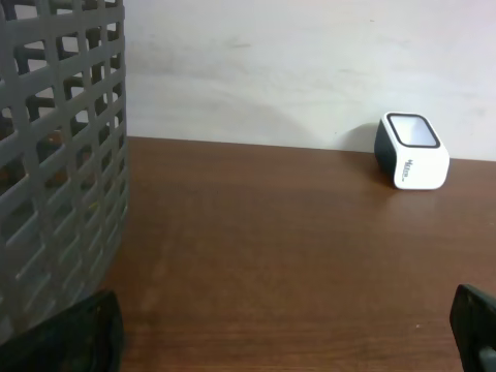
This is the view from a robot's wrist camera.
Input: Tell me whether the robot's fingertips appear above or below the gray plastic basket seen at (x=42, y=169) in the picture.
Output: below
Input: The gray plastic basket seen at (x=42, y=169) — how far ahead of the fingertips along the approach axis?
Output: 91 mm
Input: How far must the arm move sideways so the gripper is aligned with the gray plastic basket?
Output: left by 130 mm
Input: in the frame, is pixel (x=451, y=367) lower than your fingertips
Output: yes
